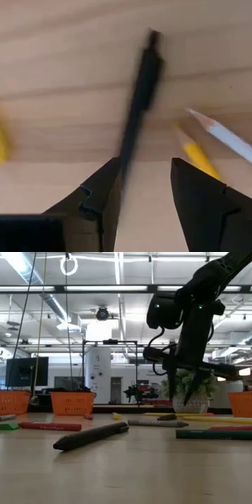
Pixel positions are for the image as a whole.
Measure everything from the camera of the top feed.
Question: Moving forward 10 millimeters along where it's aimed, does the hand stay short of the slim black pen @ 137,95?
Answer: Yep.

